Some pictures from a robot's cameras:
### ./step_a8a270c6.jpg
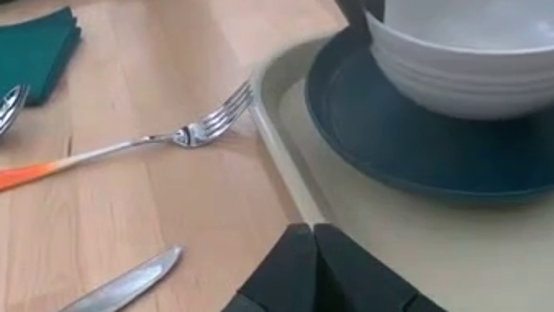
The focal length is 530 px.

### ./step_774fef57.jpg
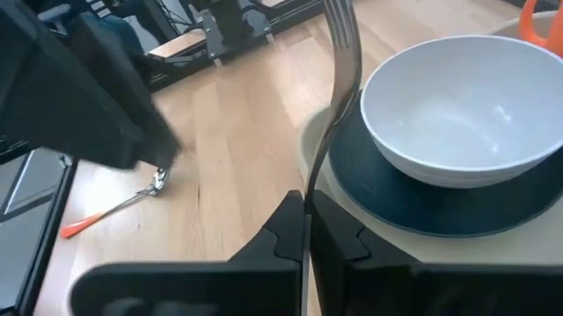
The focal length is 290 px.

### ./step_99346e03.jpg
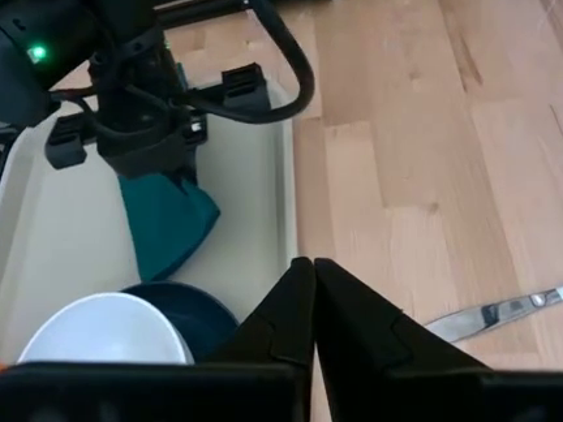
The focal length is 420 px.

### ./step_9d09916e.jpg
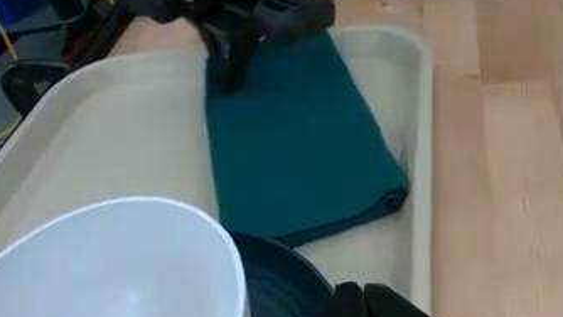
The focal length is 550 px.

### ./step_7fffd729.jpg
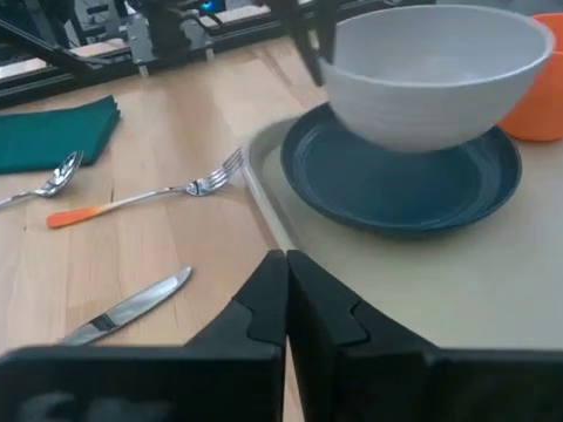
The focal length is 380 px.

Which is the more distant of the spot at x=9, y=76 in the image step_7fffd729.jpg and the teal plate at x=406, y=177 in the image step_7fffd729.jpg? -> The spot at x=9, y=76 in the image step_7fffd729.jpg.
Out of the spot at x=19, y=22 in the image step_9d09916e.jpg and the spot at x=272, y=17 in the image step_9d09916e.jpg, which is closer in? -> The spot at x=272, y=17 in the image step_9d09916e.jpg.
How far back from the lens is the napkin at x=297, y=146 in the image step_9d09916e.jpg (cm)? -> About 39.6 cm.
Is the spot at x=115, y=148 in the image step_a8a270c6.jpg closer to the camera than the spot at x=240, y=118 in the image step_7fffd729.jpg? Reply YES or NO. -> YES.
